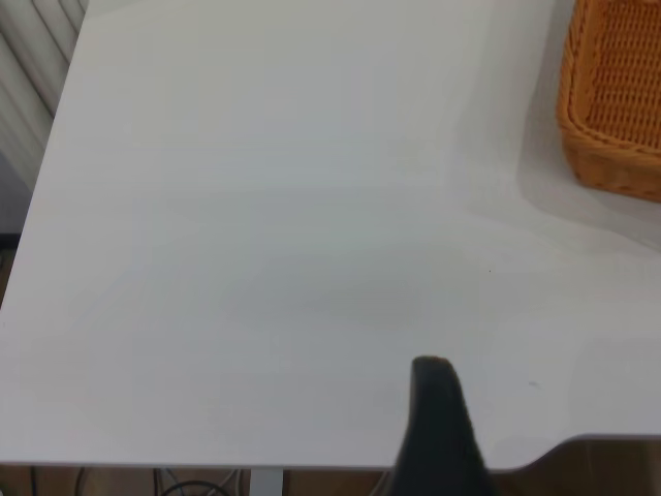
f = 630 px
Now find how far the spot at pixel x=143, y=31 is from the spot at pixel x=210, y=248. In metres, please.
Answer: around 0.272 m
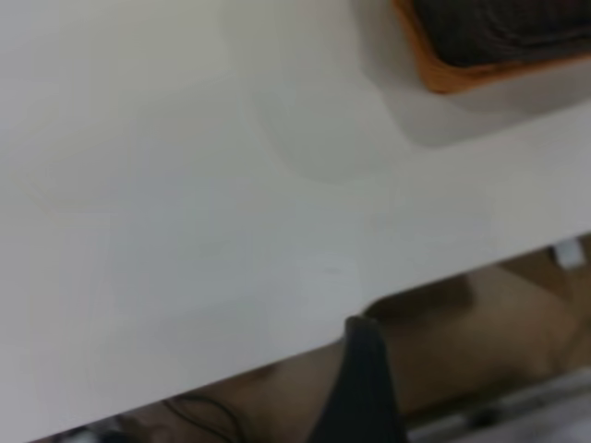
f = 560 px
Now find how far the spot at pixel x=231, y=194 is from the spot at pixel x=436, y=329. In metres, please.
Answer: around 0.920 m
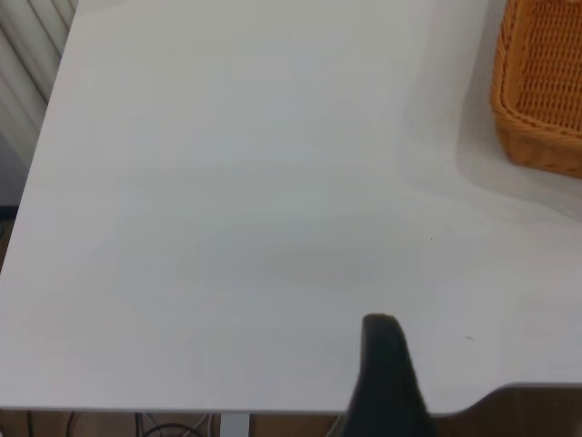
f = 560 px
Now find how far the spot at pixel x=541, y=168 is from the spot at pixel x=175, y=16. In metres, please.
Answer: around 0.443 m
